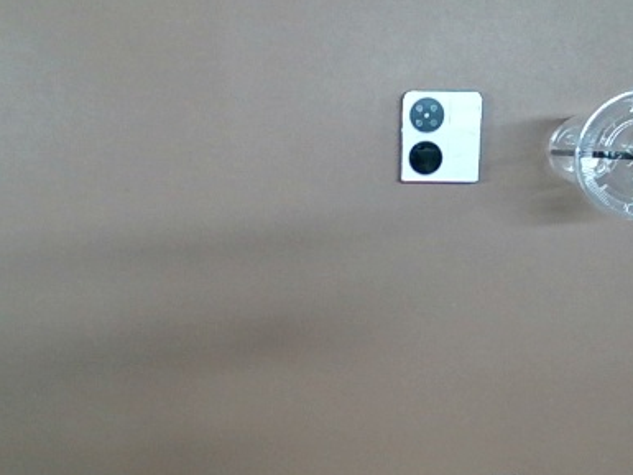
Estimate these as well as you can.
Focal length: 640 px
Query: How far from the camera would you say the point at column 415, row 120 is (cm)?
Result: That's 60.8 cm.
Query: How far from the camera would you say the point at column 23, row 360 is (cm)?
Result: That's 68.2 cm.
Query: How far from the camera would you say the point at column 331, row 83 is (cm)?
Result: That's 61.1 cm.
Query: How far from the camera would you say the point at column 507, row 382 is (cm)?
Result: That's 64.4 cm.
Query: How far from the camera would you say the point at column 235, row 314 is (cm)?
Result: That's 65.5 cm.
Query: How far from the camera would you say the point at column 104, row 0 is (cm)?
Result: That's 61.5 cm.
